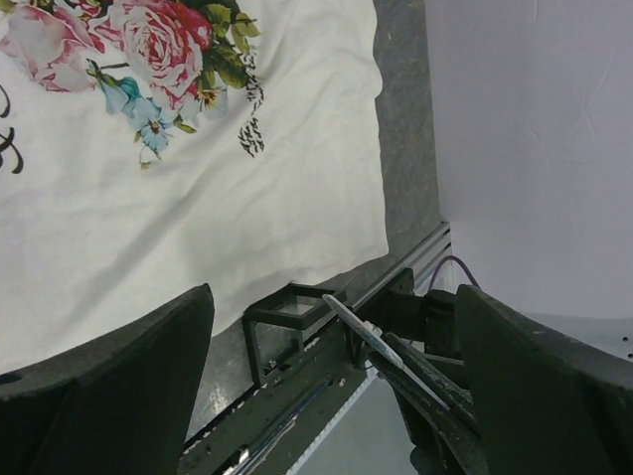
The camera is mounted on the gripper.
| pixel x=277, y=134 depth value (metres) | 0.42 |
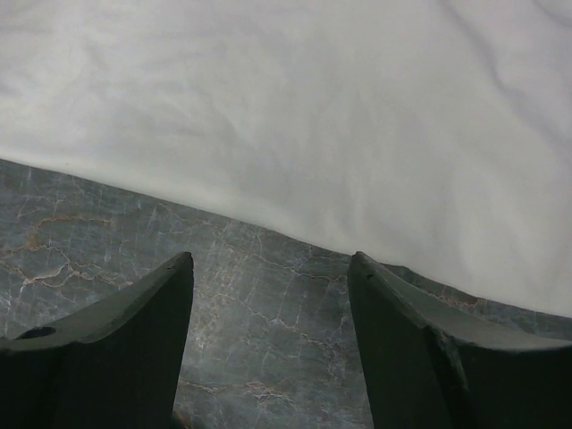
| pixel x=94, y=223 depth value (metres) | 0.26 |
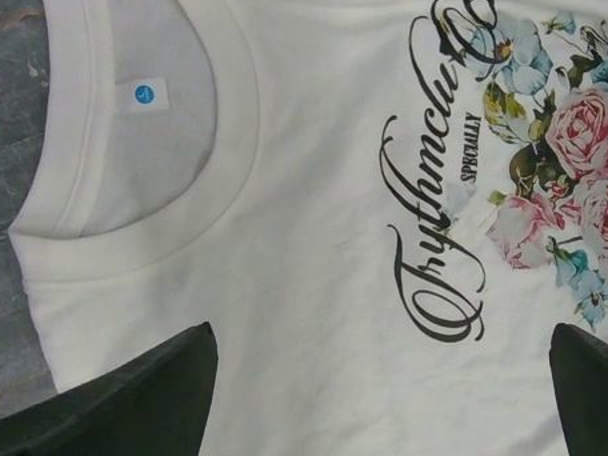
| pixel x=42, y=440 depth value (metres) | 0.08 |
